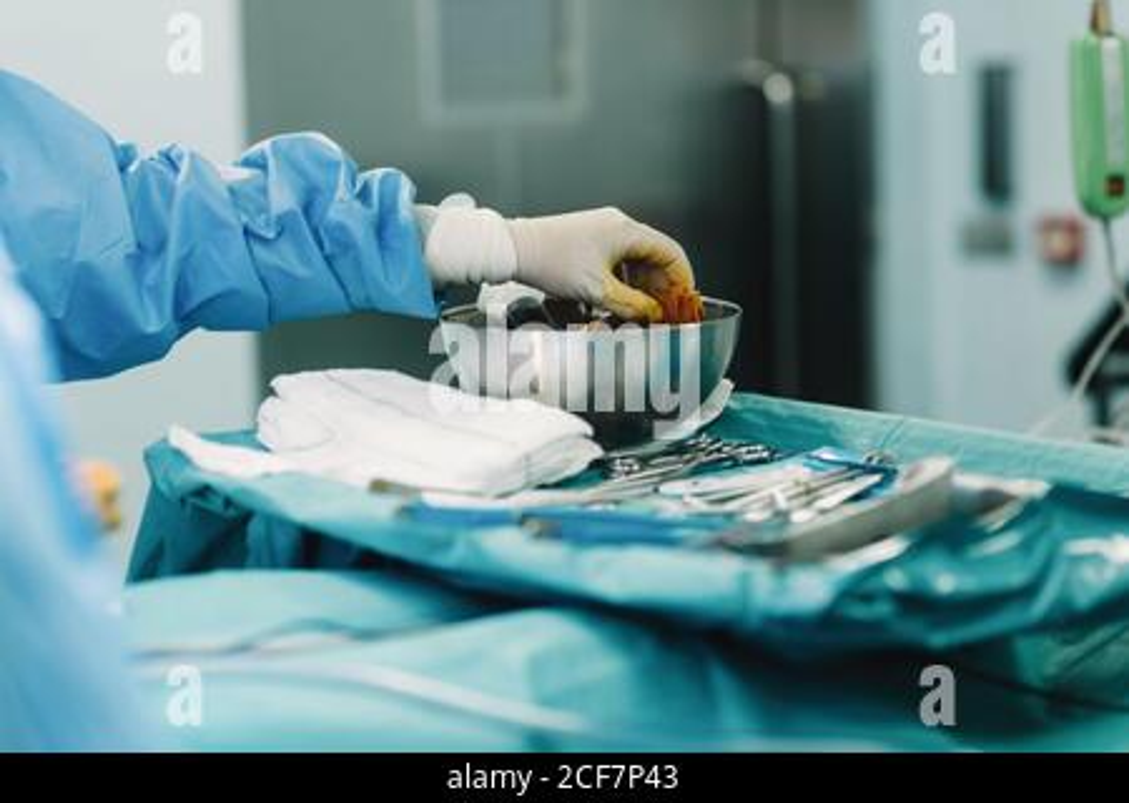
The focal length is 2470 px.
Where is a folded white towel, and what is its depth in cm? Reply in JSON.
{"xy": [402, 437], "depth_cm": 138.0}
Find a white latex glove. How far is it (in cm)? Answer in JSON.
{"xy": [555, 254], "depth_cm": 161.1}
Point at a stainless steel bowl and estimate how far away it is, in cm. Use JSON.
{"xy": [598, 367], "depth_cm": 145.8}
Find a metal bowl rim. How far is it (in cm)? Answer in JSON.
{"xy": [603, 332], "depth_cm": 145.5}
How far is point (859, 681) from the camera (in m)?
1.23
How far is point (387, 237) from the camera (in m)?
1.67
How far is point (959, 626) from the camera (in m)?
1.18
